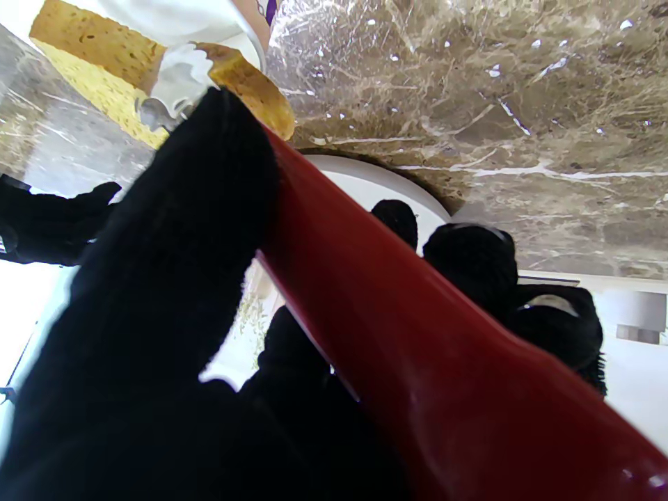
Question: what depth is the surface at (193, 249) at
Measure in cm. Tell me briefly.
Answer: The depth of the surface at (193, 249) is 6.8cm.

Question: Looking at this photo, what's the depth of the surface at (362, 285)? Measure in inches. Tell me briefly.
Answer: The surface at (362, 285) sits 3.1in from the camera.

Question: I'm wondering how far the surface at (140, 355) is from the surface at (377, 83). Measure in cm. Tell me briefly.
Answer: The surface at (377, 83) and the surface at (140, 355) sit about 25.3cm from each other.

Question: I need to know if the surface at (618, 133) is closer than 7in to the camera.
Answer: no

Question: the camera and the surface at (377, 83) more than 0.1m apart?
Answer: yes

